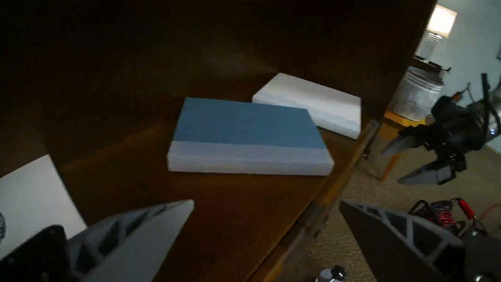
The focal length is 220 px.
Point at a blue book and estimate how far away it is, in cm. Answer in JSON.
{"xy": [246, 134], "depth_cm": 35.7}
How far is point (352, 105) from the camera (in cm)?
54.1
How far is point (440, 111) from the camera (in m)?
0.336
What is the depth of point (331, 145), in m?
0.430
